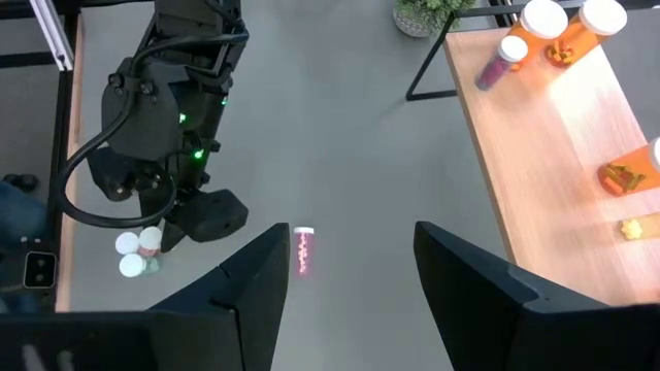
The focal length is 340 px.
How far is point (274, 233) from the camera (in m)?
0.096
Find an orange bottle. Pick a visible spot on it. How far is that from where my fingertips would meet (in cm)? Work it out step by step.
Where the fingertips would meet: at (359, 241), depth: about 10.9 cm
Orange bottle: at (539, 26), depth: about 33.2 cm
Forward = object depth - fingertip depth = 33.2 - 10.9 = 22.3 cm
Right of the fingertips: about 20.2 cm
Down from the fingertips: about -17.7 cm
Straight-line distance = sqrt(forward^2 + right^2 + down^2) = sqrt(22.3^2 + 20.2^2 + (-17.7)^2) = 34.9 cm
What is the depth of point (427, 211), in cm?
48.7
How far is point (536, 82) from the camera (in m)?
0.391
